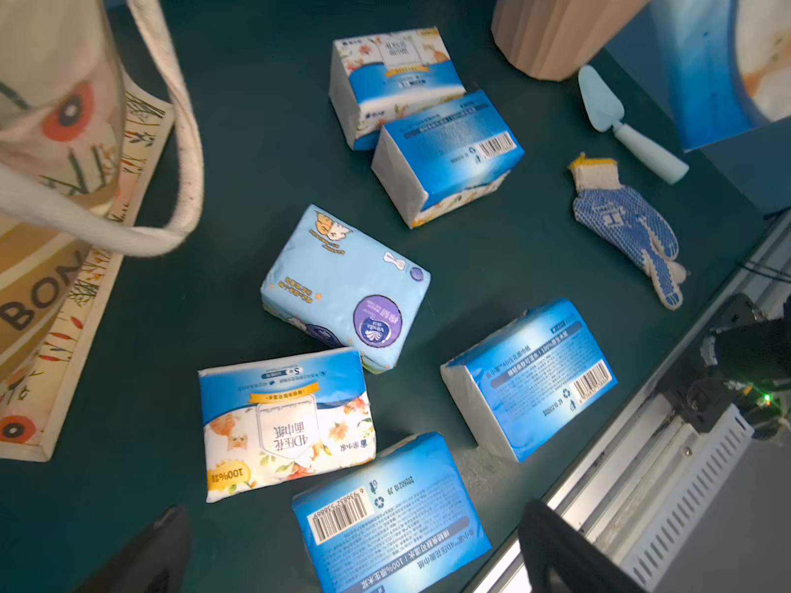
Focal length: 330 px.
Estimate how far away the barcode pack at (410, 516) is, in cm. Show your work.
True size ≈ 12.5 cm
Opposite edges: (312, 561), (466, 491)
Size in the image = √((466 − 312)² + (561 − 491)²) = 169 px
Depth = focal length × true size / size in the image = 330 × 12.5 / 169 = 24.4 cm
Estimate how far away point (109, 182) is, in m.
0.209
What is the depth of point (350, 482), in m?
0.250
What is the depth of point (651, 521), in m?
0.350
